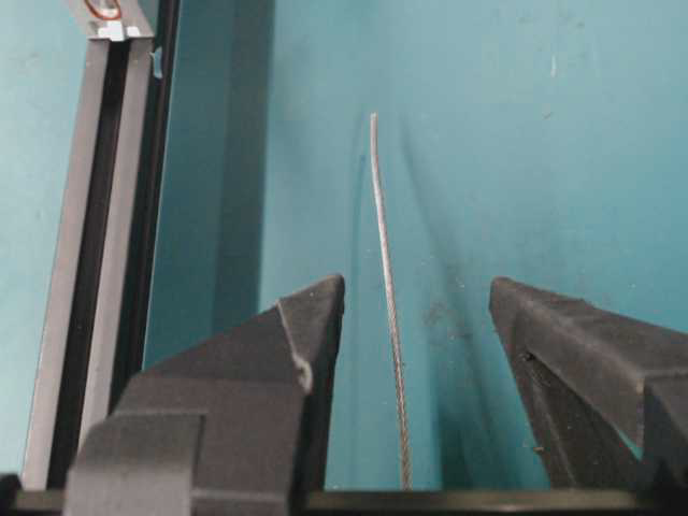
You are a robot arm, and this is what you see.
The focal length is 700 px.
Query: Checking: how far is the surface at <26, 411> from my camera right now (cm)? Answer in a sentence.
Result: The z-distance from the camera to the surface at <26, 411> is 20.4 cm.
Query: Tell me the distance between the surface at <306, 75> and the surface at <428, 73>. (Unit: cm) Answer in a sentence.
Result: The segment joining the surface at <306, 75> and the surface at <428, 73> has a length of 4.1 cm.
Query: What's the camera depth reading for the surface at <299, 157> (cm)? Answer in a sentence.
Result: In camera coordinates, the surface at <299, 157> has a depth of 22.7 cm.
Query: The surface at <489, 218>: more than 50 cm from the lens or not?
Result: nope
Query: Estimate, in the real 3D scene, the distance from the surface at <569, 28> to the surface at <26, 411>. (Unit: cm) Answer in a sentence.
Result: The actual distance between the surface at <569, 28> and the surface at <26, 411> is close to 21.2 cm.
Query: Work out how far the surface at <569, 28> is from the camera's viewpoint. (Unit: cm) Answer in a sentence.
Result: The distance between the lens and the surface at <569, 28> is 23.6 cm.
